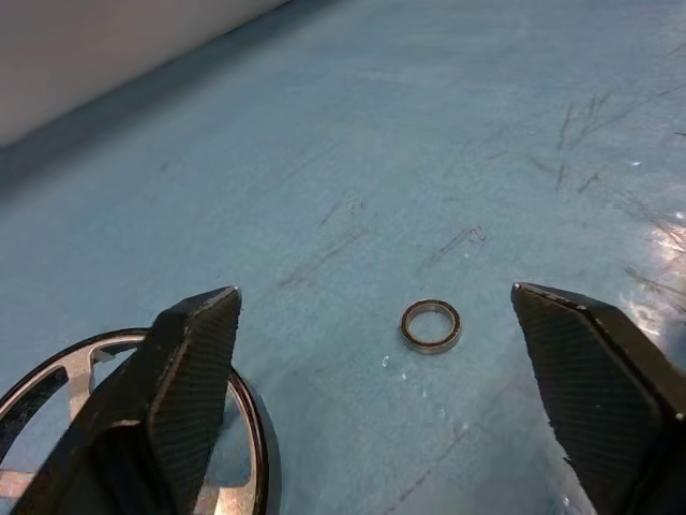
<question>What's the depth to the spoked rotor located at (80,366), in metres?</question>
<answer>Looks like 0.127 m.</answer>
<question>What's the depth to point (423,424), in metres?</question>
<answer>Looks like 0.121 m.</answer>
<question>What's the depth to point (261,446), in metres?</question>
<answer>Looks like 0.103 m.</answer>
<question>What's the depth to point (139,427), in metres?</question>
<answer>Looks like 0.059 m.</answer>
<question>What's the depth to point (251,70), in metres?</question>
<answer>Looks like 0.371 m.</answer>
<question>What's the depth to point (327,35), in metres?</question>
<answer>Looks like 0.391 m.</answer>
